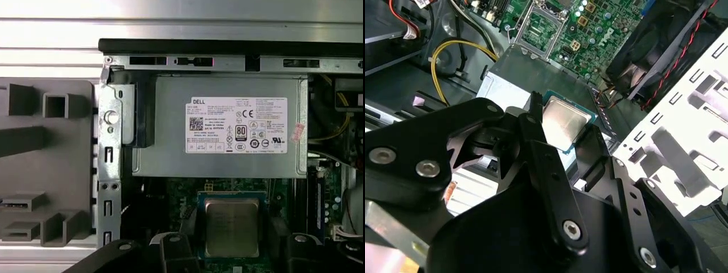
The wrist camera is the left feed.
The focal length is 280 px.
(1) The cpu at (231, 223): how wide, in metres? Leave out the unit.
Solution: 0.028
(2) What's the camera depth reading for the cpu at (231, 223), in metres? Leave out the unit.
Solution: 0.150
